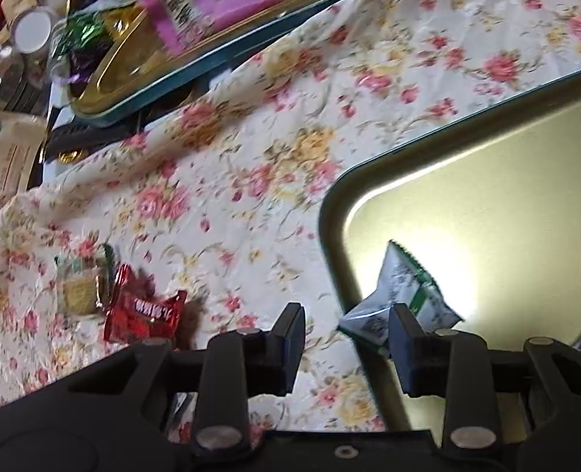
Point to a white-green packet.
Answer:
(398, 298)

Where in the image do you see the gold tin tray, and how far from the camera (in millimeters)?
(513, 198), 240 millimeters

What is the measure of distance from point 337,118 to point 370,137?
30mm

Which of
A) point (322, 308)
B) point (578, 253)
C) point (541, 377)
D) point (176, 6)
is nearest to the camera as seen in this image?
point (541, 377)

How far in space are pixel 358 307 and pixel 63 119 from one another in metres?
0.34

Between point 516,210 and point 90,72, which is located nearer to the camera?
point 516,210

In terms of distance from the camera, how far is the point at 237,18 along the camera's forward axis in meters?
0.30

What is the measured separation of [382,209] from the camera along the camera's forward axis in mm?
271

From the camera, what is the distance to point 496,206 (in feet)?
0.80

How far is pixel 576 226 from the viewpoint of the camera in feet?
0.73

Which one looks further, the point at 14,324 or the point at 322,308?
the point at 14,324

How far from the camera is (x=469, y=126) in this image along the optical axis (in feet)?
0.80

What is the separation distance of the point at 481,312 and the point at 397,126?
0.13 meters

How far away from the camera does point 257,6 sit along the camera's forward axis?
292 mm

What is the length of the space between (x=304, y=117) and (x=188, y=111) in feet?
0.28

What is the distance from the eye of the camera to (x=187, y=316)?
310mm

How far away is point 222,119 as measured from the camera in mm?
321

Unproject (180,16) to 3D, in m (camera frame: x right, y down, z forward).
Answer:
(-0.091, -0.169, 0.302)

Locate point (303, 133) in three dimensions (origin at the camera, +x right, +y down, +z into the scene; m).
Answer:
(0.009, -0.073, 0.304)
